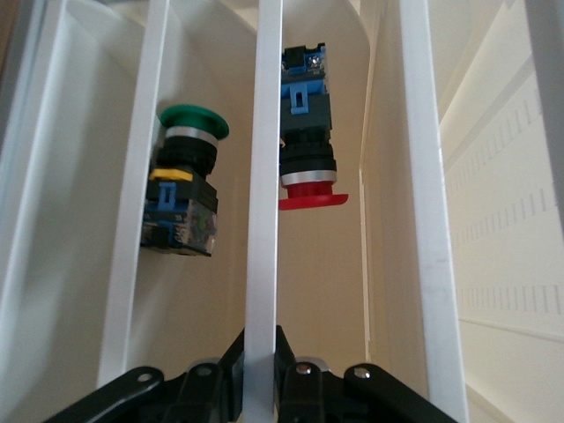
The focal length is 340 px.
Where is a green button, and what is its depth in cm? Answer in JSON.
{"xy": [184, 186], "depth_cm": 16.6}
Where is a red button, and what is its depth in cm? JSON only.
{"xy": [307, 132], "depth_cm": 16.6}
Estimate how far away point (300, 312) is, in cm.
42.7
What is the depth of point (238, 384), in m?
0.123
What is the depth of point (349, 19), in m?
0.209
